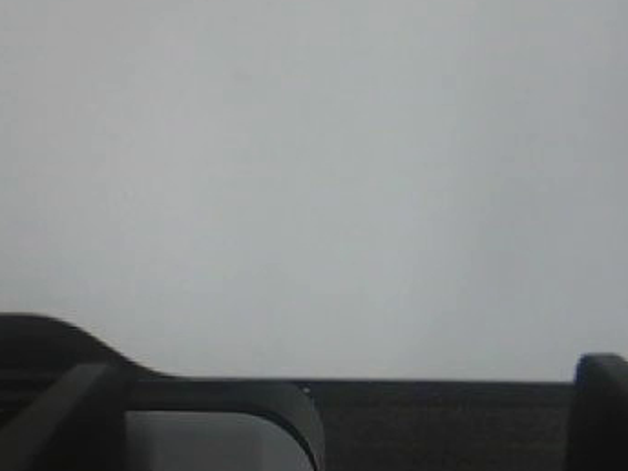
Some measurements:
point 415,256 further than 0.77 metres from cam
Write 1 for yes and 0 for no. 0
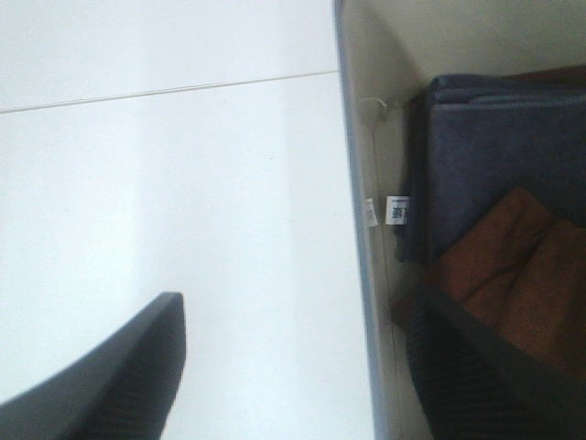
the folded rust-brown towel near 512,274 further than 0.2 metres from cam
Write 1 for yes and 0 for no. 1
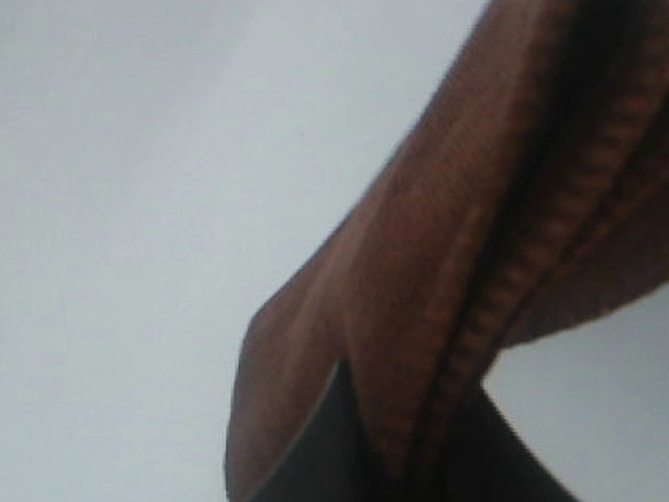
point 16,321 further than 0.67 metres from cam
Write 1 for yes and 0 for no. 0
